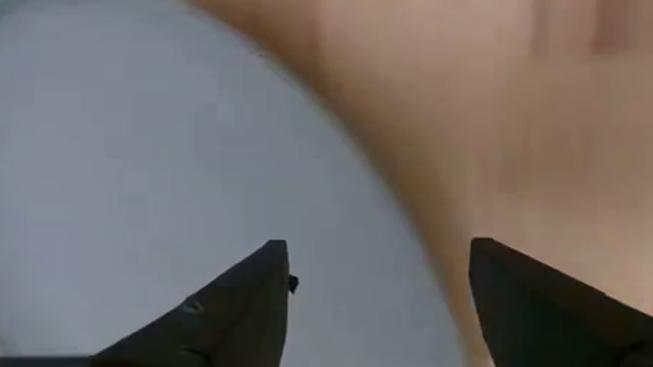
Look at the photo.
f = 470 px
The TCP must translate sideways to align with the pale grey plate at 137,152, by eight centimetres to the left.
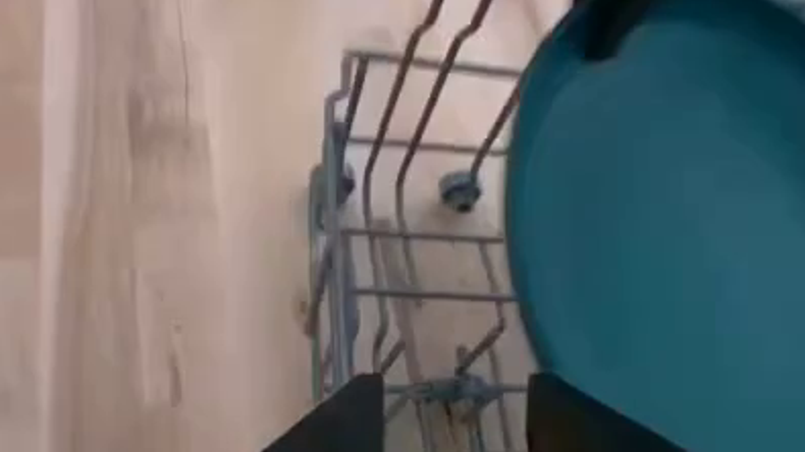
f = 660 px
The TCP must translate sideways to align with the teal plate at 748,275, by ten centimetres to the right.
